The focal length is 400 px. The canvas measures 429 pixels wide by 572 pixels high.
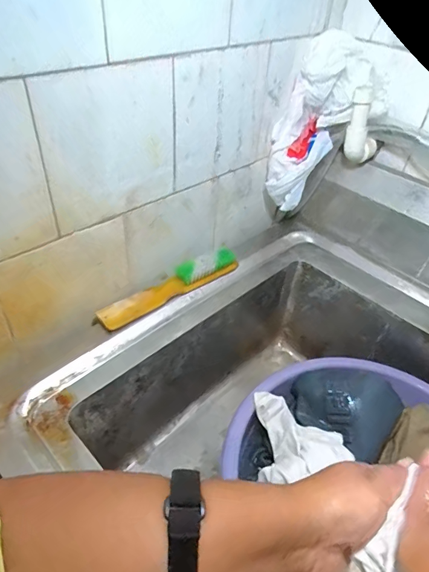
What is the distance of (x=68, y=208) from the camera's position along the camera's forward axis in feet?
1.347

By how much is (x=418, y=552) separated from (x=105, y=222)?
0.404m

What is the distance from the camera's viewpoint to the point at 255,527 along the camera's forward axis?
0.905 ft

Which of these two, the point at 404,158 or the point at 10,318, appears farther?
the point at 404,158

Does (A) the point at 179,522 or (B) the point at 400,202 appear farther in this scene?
(B) the point at 400,202

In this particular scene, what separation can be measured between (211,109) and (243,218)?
0.197 m

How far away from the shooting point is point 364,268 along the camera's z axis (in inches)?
24.53

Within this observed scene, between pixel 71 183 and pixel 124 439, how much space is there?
0.335 meters

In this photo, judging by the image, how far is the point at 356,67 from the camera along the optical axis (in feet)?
1.722

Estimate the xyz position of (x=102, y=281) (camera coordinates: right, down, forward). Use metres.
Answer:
(-0.136, -0.005, 0.488)

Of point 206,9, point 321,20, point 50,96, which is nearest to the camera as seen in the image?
point 50,96

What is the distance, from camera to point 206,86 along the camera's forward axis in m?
0.450

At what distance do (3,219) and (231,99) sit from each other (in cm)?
29.4

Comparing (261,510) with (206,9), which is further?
(206,9)

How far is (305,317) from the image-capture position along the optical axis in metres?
0.675

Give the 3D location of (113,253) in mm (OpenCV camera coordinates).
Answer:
(-120, -39, 481)

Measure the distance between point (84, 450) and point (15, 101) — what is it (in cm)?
31.7

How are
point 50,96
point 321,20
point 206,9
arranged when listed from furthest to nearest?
1. point 321,20
2. point 206,9
3. point 50,96

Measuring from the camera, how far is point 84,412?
440mm

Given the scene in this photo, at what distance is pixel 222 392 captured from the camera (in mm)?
661

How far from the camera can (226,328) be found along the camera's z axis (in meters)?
0.590

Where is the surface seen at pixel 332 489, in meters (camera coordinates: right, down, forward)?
(0.087, 0.150, 0.298)

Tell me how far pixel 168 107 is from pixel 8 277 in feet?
0.793
